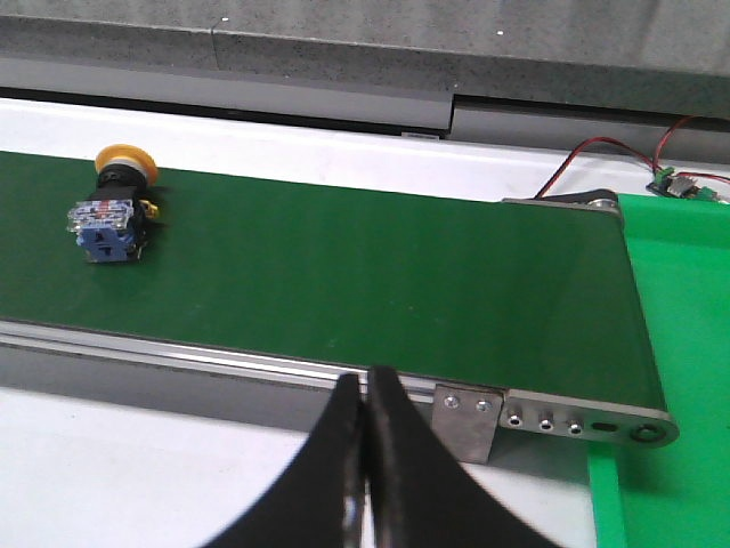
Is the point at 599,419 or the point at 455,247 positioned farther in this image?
the point at 455,247

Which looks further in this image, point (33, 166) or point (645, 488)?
point (33, 166)

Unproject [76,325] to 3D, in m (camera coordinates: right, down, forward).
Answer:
(-0.162, 0.035, 0.313)

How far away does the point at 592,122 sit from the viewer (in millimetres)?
496

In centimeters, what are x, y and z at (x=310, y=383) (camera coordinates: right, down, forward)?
(-3.1, 6.5, 29.9)

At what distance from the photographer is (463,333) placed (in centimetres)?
30.2

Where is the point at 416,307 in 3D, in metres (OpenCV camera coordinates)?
(0.027, 0.026, 0.316)

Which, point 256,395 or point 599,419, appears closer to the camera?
point 599,419

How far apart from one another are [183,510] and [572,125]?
0.428 meters

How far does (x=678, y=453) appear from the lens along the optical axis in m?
0.317

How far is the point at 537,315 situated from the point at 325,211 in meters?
0.152

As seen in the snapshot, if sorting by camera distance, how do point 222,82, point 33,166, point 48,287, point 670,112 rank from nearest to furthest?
point 48,287 → point 33,166 → point 670,112 → point 222,82

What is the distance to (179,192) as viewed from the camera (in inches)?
15.39

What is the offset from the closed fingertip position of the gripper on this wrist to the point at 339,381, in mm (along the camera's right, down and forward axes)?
(-7, -9, -9)

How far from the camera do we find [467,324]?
0.307 metres

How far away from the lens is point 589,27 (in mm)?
493

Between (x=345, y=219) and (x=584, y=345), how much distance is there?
6.50 inches

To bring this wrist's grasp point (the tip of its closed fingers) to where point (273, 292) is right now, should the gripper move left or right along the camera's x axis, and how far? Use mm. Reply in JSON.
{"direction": "left", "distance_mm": 57}

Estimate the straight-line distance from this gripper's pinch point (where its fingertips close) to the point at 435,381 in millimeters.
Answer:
173

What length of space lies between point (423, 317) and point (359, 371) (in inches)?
1.92

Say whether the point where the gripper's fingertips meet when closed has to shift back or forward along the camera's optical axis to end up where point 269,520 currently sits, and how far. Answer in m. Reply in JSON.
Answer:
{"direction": "back", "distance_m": 0.051}

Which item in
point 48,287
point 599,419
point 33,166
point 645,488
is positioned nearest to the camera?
point 599,419

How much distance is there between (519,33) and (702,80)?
0.149 m

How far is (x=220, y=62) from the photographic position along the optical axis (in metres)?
0.510

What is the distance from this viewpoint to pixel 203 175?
403 mm

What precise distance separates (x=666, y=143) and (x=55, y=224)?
0.489 meters

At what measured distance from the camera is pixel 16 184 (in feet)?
1.318
